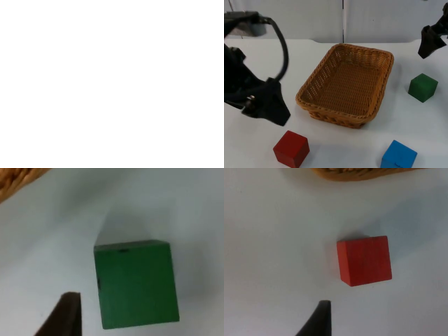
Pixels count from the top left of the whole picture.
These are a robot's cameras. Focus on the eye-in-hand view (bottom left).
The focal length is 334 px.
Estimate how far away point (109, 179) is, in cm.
25.7
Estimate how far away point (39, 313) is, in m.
0.254
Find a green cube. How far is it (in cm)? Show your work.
Position in the image: (137, 283)
Endpoints: (97, 288), (174, 279)
Apparent size = sqrt((174 - 97)^2 + (288 - 279)^2) = 78 px
Physical size ≈ 4.8 cm
Distance = focal length * physical size / apparent size = 334 * 4.8 / 78 = 20.6 cm
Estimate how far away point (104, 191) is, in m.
0.257
